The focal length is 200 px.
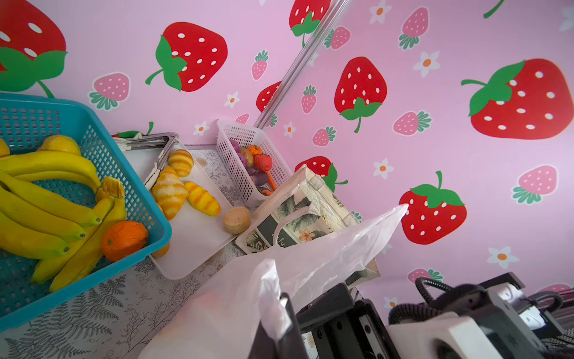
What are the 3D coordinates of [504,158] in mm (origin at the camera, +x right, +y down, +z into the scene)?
(591, -74, 522)

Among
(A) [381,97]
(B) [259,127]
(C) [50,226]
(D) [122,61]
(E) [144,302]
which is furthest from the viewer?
(B) [259,127]

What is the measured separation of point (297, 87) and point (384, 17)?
1.097 feet

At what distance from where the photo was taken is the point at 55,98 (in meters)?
0.402

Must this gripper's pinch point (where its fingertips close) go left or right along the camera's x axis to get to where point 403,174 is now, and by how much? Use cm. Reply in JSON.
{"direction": "right", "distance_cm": 40.8}

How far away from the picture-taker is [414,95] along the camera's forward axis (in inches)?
23.71

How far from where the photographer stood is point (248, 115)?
835 mm

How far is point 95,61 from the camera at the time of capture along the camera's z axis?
401 millimetres

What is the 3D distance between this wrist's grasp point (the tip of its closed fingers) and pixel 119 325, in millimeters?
401

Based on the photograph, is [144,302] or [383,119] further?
[383,119]

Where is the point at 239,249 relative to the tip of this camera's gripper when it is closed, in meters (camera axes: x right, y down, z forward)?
(-0.113, 0.114, 0.484)

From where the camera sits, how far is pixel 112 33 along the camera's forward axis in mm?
386

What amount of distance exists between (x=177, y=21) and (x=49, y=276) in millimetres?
500

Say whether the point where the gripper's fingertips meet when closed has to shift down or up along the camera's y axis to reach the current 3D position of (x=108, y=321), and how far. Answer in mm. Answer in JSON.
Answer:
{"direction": "down", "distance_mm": 156}

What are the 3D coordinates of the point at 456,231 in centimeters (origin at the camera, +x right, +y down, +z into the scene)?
(53.8, 12.1, 60.1)

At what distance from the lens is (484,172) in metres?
0.547

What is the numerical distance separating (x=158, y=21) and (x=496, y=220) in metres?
0.954

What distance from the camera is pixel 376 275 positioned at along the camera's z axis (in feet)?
1.581

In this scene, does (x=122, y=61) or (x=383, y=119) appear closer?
(x=122, y=61)

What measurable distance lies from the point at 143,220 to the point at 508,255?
36.28 inches

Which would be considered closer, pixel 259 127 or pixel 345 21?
pixel 345 21

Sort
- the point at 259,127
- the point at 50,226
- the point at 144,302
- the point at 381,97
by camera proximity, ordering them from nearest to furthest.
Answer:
the point at 50,226, the point at 144,302, the point at 381,97, the point at 259,127

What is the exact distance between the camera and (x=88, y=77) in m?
0.412

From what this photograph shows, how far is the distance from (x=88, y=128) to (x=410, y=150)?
846 millimetres

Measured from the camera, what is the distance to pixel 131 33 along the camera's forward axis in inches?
15.93

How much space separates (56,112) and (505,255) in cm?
113.1

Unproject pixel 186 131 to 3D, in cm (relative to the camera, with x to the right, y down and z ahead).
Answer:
(-31.5, -18.2, 69.0)
